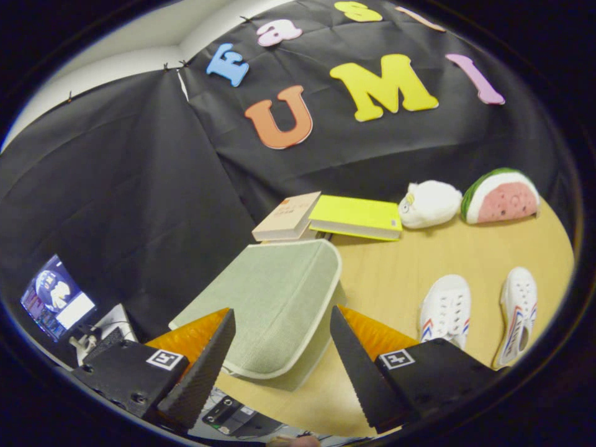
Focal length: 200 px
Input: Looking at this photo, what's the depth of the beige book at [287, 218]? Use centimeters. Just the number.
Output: 61.3
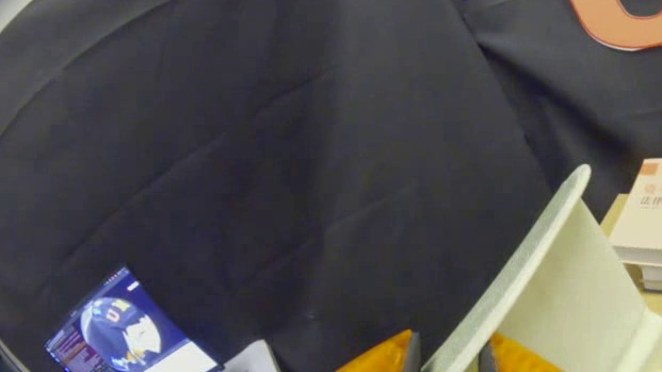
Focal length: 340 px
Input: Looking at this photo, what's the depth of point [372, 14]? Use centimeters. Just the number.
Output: 78.0
